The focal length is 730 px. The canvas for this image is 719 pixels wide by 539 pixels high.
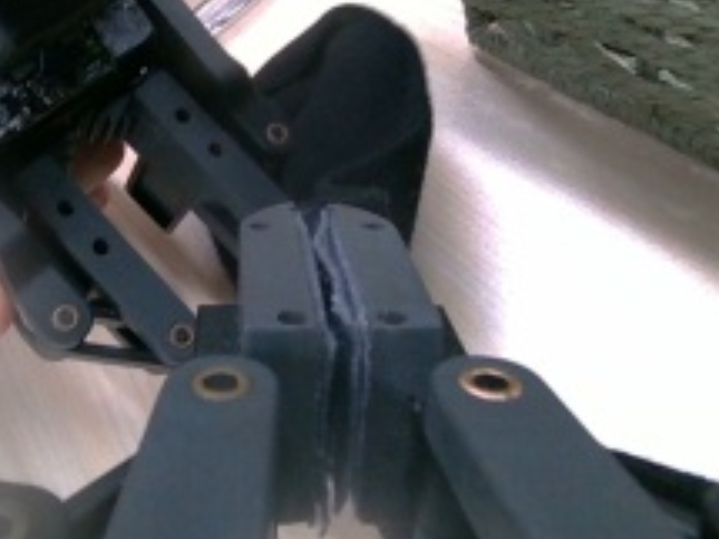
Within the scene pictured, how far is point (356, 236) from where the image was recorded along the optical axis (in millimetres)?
99

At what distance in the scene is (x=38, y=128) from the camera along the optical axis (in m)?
0.14

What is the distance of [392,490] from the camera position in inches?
3.24

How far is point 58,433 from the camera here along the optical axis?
0.20m

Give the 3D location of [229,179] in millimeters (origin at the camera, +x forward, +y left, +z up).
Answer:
(158, 29, 20)

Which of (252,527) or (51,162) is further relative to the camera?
(51,162)

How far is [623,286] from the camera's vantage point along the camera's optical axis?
173 mm

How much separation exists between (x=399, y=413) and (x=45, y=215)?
0.297 ft

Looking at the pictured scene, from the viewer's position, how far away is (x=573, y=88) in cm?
19.6

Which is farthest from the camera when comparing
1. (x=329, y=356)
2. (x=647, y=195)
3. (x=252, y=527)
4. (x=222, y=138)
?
(x=647, y=195)

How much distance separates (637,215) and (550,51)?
4.7 cm

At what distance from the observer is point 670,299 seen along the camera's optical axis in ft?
0.55

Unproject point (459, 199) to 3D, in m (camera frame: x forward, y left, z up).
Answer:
(0.196, -0.026, 0.019)

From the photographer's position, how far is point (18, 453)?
0.20 meters

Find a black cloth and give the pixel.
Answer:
[362, 95]

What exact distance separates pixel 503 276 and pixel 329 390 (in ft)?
0.35

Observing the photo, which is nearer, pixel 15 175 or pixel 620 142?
pixel 15 175

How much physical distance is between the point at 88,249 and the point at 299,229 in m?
0.06
